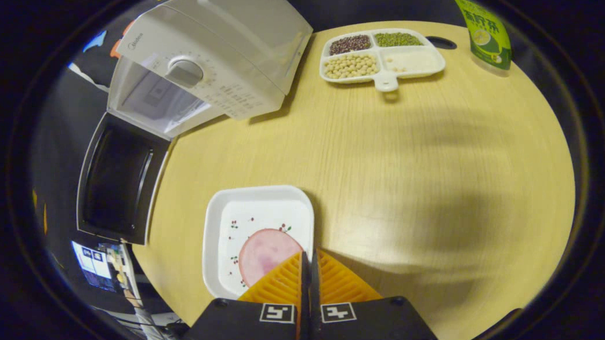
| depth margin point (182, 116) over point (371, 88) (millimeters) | 151 |
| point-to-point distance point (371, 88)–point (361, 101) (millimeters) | 24 |
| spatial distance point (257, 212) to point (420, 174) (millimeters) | 160 |
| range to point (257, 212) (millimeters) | 186 |
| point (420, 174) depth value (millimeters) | 123 |
